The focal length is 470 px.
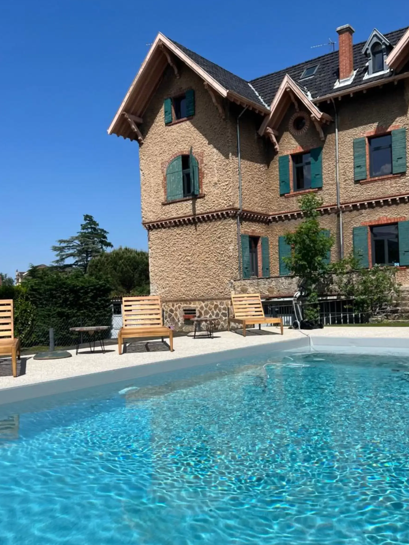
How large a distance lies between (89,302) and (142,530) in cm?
1195

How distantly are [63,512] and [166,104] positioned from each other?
20.1m

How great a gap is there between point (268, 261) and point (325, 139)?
217 inches

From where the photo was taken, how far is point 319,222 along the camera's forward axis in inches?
783

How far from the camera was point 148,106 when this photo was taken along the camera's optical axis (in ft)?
72.0

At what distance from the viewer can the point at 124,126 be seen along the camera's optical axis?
22048mm

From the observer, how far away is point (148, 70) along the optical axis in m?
20.9

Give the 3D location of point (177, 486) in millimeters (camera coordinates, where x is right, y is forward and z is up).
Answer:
(-215, 3744, -1735)

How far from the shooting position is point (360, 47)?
20725 millimetres

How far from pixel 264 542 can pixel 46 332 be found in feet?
39.5

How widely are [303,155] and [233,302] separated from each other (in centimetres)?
940

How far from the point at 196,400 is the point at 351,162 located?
49.9 ft

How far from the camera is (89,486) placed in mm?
3764

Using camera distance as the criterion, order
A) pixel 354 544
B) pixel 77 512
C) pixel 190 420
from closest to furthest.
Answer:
pixel 354 544 → pixel 77 512 → pixel 190 420

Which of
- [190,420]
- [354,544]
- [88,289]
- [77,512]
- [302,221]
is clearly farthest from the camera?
[302,221]

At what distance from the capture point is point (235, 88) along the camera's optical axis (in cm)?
2085

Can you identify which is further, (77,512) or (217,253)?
(217,253)

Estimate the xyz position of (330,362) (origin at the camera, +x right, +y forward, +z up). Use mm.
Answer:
(2536, 9519, -1809)

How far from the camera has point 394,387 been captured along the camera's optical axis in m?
7.08

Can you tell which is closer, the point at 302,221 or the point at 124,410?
the point at 124,410

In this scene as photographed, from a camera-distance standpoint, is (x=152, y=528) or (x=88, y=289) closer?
(x=152, y=528)

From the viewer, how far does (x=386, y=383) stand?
741 cm

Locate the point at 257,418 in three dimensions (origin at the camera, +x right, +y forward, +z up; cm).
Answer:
(65, 572, -179)
